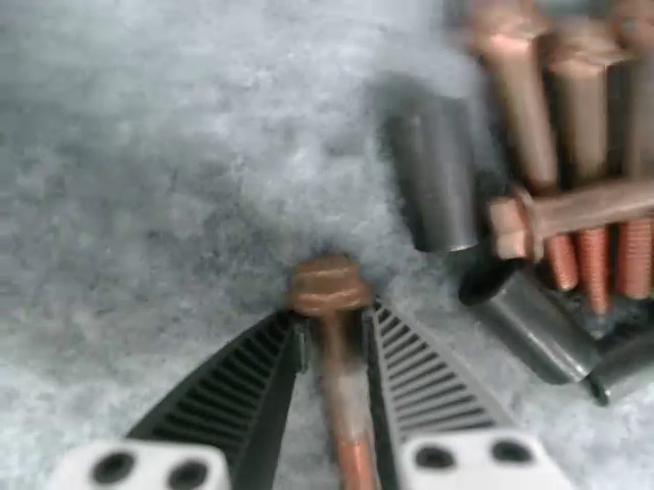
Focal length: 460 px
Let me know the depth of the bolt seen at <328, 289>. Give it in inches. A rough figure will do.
5
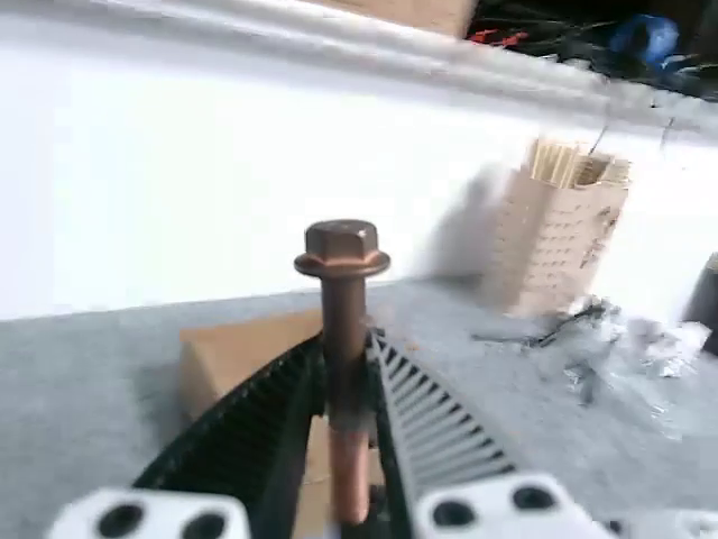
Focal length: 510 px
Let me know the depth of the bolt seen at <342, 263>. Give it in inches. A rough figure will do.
4
